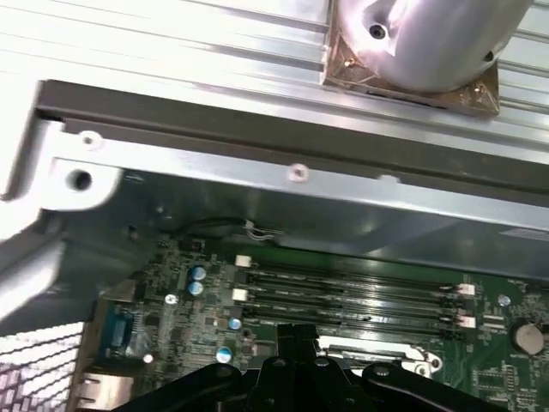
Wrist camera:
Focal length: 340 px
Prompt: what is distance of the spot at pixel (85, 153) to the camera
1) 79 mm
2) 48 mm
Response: 1)

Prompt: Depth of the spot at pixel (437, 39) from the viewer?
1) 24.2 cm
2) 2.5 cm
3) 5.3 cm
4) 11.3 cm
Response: 1)

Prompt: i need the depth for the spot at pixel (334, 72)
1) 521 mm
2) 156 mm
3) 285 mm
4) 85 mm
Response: 3)

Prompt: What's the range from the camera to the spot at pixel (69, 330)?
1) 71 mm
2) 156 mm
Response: 2)

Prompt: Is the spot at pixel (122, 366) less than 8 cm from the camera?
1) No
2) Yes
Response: 1)

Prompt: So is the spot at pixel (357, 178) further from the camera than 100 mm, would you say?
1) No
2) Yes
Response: 1)

